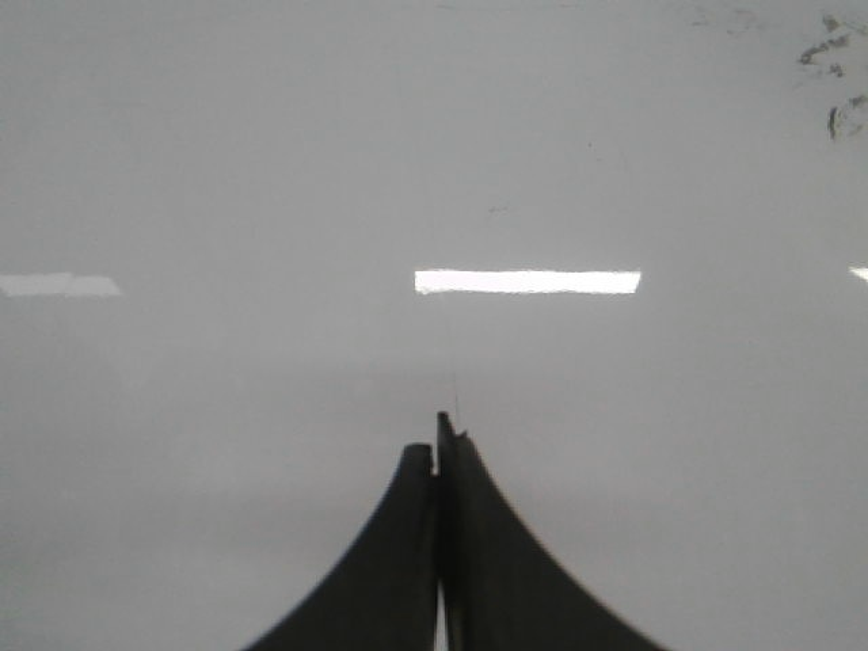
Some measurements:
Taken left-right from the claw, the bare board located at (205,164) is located 11.4 cm to the left.
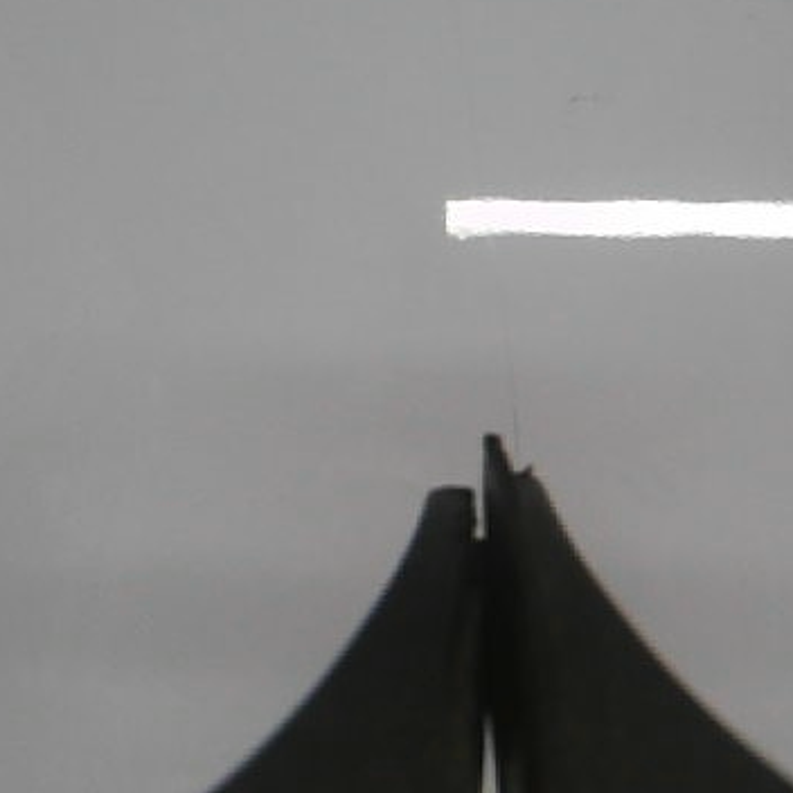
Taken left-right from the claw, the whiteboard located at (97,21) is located 11.4 cm to the left.
